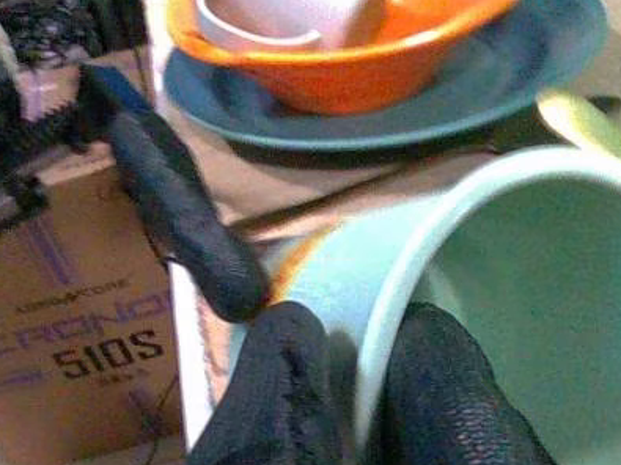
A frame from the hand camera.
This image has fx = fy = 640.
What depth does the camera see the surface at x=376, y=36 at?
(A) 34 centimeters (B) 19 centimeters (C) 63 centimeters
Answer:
(A) 34 centimeters
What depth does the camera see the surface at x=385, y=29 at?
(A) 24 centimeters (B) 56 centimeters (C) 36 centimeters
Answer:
(C) 36 centimeters
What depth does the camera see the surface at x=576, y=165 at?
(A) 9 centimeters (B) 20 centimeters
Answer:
(A) 9 centimeters
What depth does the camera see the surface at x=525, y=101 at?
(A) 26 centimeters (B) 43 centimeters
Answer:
(A) 26 centimeters
